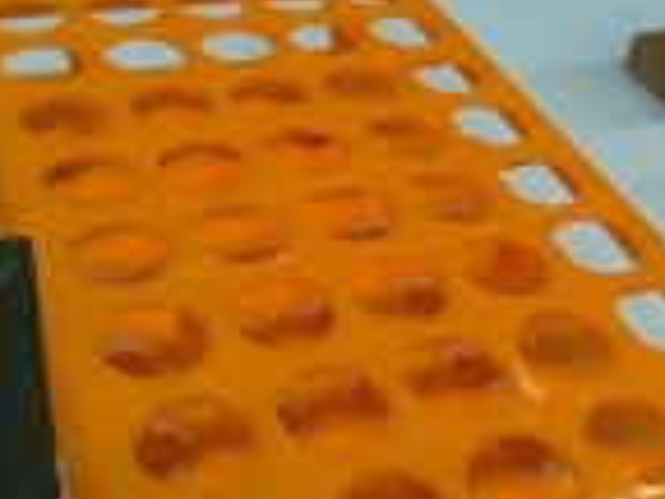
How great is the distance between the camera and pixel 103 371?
0.533 ft

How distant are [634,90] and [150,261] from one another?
0.227 meters

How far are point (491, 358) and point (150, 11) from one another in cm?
14.5

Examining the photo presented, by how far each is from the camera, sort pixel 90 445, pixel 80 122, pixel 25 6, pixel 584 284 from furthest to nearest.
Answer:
1. pixel 25 6
2. pixel 80 122
3. pixel 584 284
4. pixel 90 445

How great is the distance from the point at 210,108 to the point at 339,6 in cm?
6.0

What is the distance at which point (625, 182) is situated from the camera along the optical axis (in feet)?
1.003

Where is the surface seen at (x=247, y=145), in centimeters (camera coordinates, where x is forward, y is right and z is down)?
(21.4, -1.7, -2.2)

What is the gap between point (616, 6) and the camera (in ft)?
1.322

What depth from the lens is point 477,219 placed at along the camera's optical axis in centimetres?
20.7

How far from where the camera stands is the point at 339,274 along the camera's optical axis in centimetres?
18.5

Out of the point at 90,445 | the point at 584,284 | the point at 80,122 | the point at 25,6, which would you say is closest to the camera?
the point at 90,445

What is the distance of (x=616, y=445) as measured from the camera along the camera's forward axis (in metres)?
0.163

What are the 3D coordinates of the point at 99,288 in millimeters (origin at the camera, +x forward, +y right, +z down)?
(176, -39, 7)

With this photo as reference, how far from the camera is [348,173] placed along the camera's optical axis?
210mm

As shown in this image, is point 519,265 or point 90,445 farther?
point 519,265

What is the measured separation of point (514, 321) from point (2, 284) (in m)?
0.115

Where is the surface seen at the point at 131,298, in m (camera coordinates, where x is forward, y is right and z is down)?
(0.175, -0.033, 0.008)

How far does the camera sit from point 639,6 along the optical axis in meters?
0.406

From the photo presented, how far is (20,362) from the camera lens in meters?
0.085

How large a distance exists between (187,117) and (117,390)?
85 mm

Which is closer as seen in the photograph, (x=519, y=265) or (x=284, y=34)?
(x=519, y=265)

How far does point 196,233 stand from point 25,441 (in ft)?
0.352
